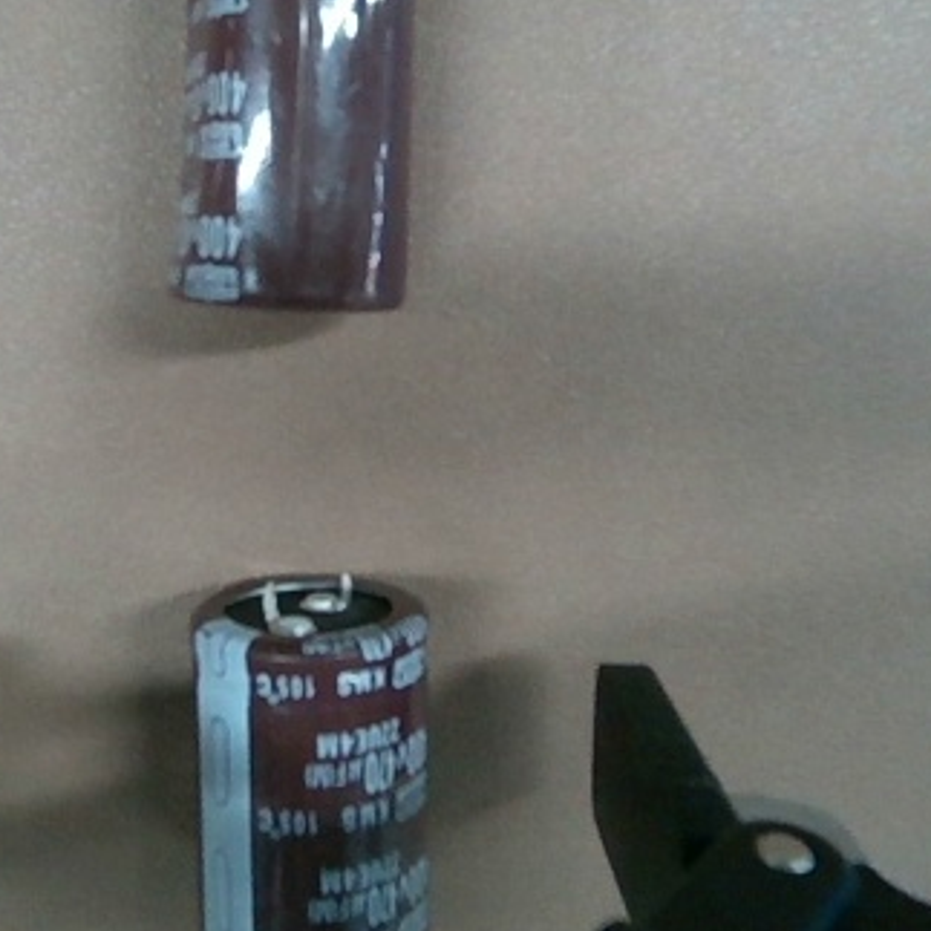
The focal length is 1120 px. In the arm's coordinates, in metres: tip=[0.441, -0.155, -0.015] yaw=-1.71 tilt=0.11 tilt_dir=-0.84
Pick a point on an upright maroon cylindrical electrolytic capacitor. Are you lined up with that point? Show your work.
Upright maroon cylindrical electrolytic capacitor: pixel (312, 782)
Spot straight below the gripper: (264, 725)
Error right in the picture ≈ 0.006 m
Error up in the picture ≈ 0.006 m (as if seen from straight overhead; perspective puts the point's pixel below the landing spot)
Picture right, in the arm's axes = (cos(yaw), sin(yaw)) = (cos(-1.71), sin(-1.71)) = (-0.139, -0.990)
Picture up, in the arm's axes = (-sin(yaw), cos(yaw)) = (0.990, -0.139)
Move = error right * picture right + error up * picture up = 0.006 * (-0.139, -0.990) + 0.006 * (0.990, -0.139) = (0.005, -0.007) m
New position = tip + move = (0.441, -0.155) + (0.005, -0.007) = (0.446, -0.162) m
Length of the move = sqrt(0.005^2 + (-0.007)^2) = 0.009 m
Lined up (within 0.02 m)? 0.009 < 0.02, so yes
